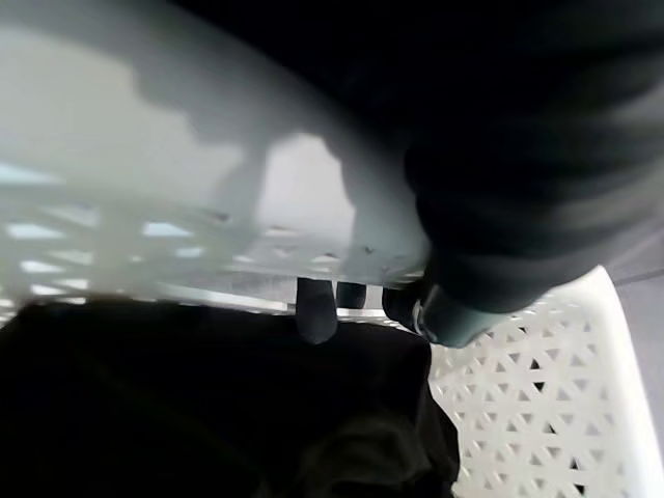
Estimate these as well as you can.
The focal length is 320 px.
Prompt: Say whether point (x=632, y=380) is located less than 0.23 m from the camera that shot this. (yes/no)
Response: yes

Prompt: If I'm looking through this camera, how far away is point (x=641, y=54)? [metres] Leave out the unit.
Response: 0.038

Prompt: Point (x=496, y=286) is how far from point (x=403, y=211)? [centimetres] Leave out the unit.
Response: 2.7

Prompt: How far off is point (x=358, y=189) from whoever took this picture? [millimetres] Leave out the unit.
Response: 72

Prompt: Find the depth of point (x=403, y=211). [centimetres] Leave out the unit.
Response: 7.6

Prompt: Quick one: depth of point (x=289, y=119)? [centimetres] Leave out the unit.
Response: 6.2

